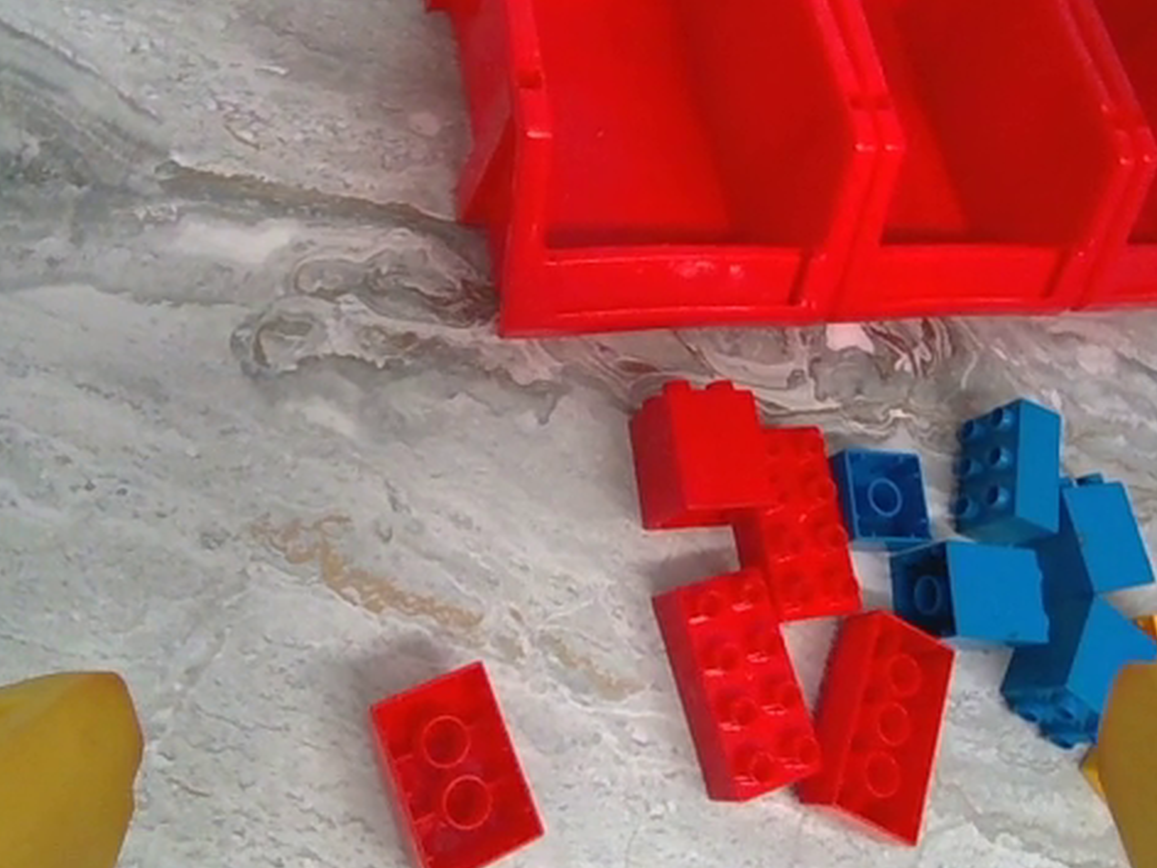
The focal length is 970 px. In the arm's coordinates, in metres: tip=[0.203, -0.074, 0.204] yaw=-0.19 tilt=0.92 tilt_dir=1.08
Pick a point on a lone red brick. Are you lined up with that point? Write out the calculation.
Lone red brick: at (454, 773)
Where the gripper would land if lowered straight down: (352, 763)
Error right in the picture ~ 0.024 m
Error up in the picture ~ -0.003 m
Picture right, in the arm's axes = (cos(yaw), sin(yaw)) = (cos(-0.19), sin(-0.19)) = (0.982, -0.189)
Picture up, in the arm's axes = (-sin(yaw), cos(yaw)) = (0.189, 0.982)
Move = error right * picture right + error up * picture up = 0.024 * (0.982, -0.189) + (-0.003) * (0.189, 0.982) = (0.023, -0.007) m
Target = tip + move = (0.203, -0.074) + (0.023, -0.007) = (0.226, -0.081) m
Distance to move = sqrt(0.023**2 + (-0.007)**2) = 0.024 m
Lined up (within 0.02 m)? 0.024 >= 0.02, so no
